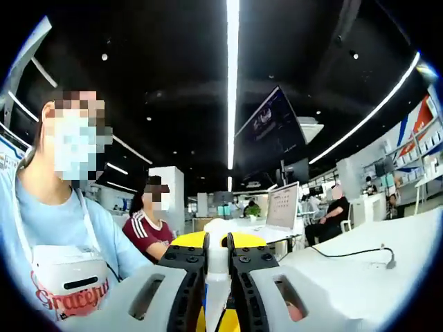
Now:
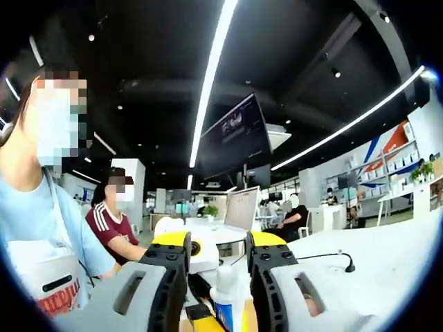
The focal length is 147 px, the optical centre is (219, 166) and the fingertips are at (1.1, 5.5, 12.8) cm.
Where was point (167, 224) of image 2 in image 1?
[212, 227]
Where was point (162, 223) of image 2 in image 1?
[208, 227]
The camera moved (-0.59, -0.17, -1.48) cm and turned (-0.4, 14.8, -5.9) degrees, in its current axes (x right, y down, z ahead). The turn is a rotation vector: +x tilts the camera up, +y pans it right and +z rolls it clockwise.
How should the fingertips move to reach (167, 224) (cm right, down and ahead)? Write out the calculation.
Match in image 1: (212, 227)
Lens distortion: too large to triangulate
Depth by eye ≈ 18.3 cm
Right of the camera ≈ -7.2 cm
Down from the camera ≈ 8.1 cm
Offset = (right, down, depth) - fingertips = (-7.2, 8.1, 18.3) - (1.1, 5.5, 12.8) = (-8.3, 2.6, 5.5) cm
Is that point where the fingertips would close? no
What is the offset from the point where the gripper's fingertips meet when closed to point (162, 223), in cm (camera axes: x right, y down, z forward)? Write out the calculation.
Match in image 1: (208, 227)
Lens distortion: too large to triangulate
Depth by eye ≈ 18.3 cm
Right of the camera ≈ -8.0 cm
Down from the camera ≈ 8.0 cm
Offset = (right, down, depth) - fingertips = (-8.0, 8.0, 18.3) - (1.1, 5.5, 12.8) = (-9.1, 2.5, 5.5) cm
Is that point where the fingertips would close? no
